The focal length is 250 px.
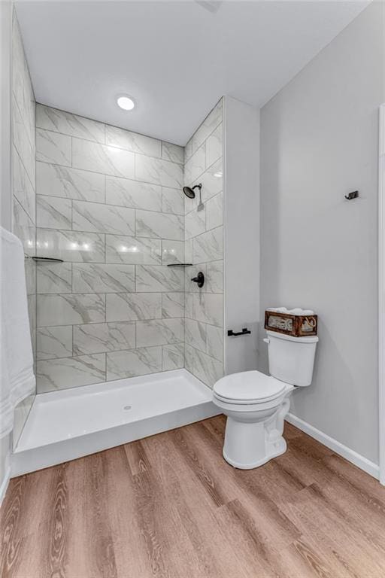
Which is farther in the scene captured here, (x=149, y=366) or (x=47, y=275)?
(x=149, y=366)

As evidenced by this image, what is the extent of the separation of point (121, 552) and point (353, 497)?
43.8 inches

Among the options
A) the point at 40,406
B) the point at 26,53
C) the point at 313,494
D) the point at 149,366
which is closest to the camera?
the point at 313,494

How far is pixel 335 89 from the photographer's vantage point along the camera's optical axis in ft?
5.12

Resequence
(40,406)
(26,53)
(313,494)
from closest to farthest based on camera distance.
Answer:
(313,494), (26,53), (40,406)

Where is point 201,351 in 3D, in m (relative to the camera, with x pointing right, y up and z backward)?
(0.09, -0.60, -2.42)

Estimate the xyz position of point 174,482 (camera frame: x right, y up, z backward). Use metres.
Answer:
(-0.10, -1.05, -1.37)

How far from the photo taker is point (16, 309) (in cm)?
101

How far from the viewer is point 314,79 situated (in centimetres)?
170

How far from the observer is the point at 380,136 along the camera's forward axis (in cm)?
131

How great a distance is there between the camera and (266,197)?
2.13 m

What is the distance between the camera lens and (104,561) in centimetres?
97

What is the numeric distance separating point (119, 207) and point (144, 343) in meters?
1.37

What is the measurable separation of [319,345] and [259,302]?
2.14ft

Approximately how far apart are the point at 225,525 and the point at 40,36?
2885 mm

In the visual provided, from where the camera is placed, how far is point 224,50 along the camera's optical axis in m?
1.67

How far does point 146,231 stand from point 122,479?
2.02 metres

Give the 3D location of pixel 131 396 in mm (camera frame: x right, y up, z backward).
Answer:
(-553, -979, -2299)

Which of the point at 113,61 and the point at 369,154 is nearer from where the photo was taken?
the point at 369,154

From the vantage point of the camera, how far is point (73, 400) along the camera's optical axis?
220 cm

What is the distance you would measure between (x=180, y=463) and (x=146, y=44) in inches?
104

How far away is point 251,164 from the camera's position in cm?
217

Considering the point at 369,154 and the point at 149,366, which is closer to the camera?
the point at 369,154
